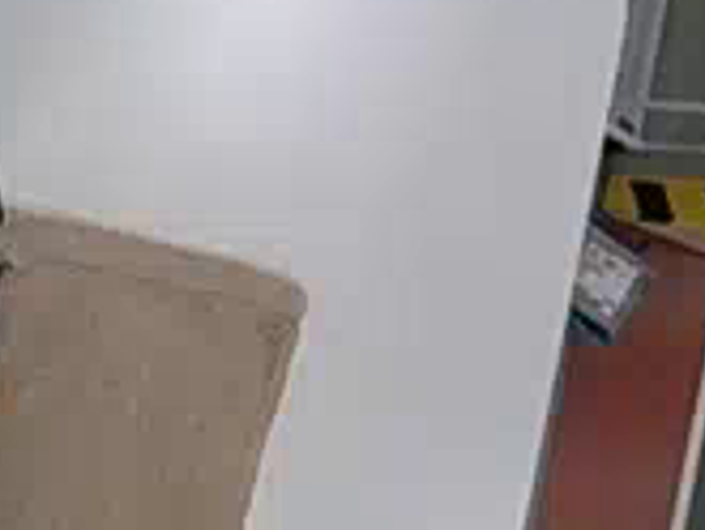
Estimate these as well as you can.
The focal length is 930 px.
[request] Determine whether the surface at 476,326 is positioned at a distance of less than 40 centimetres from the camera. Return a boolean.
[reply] False
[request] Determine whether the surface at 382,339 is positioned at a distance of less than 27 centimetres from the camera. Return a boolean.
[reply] False
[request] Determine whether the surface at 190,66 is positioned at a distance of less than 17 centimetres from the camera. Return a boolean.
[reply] False
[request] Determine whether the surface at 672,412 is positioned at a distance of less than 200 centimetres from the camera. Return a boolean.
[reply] False
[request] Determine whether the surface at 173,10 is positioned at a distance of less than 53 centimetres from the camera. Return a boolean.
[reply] True
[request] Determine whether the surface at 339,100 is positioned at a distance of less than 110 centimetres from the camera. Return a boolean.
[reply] True
